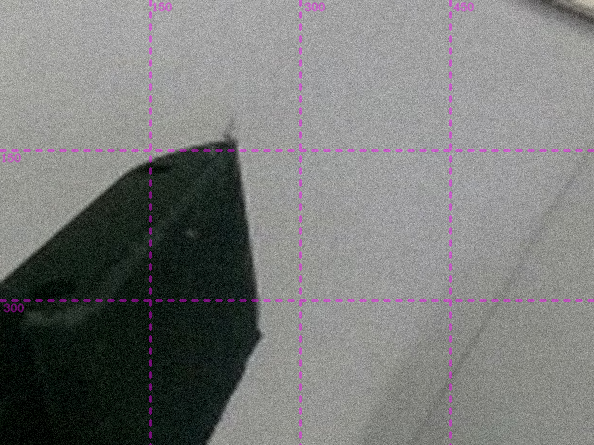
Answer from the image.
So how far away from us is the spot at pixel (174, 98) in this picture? From the lens, the spot at pixel (174, 98) is about 0.186 m away.
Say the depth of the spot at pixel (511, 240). In this image, the depth of the spot at pixel (511, 240) is roughly 0.154 m.
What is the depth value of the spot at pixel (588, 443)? Judging by eye, the spot at pixel (588, 443) is 0.134 m from the camera.
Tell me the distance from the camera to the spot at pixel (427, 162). The estimated depth of the spot at pixel (427, 162) from the camera is 0.166 m.
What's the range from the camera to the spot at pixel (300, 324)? The scene depth at the spot at pixel (300, 324) is 0.156 m.
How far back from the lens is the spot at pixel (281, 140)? The depth of the spot at pixel (281, 140) is 0.176 m.
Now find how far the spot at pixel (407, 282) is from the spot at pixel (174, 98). The Euclidean distance from the spot at pixel (174, 98) to the spot at pixel (407, 282) measures 0.066 m.
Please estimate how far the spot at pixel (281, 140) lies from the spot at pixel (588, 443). The spot at pixel (588, 443) lies at a distance from the spot at pixel (281, 140) of about 0.086 m.
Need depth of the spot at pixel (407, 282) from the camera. In camera coordinates, the spot at pixel (407, 282) has a depth of 0.155 m.
